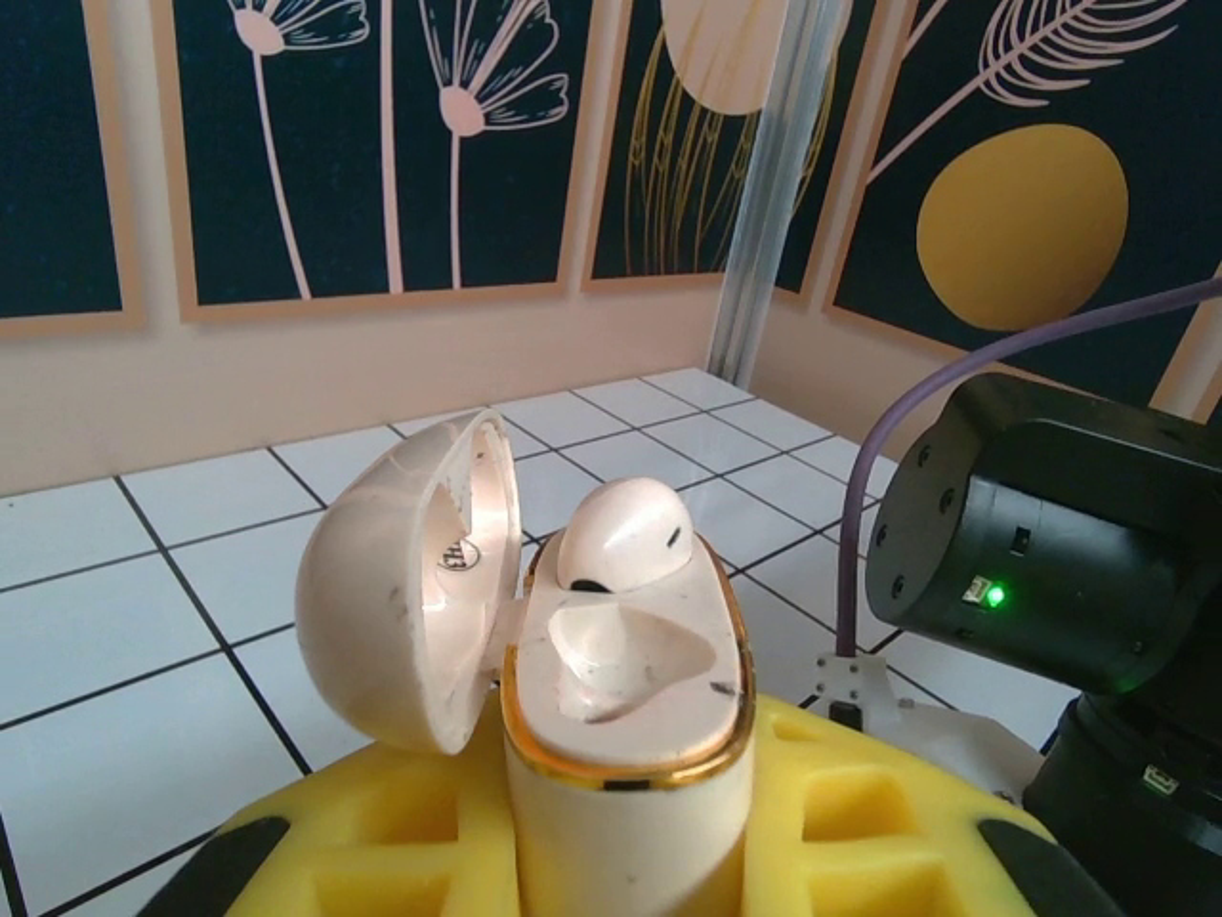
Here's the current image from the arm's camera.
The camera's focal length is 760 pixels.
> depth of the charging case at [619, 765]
around 5.7 centimeters
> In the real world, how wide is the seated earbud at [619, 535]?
around 1.5 centimeters
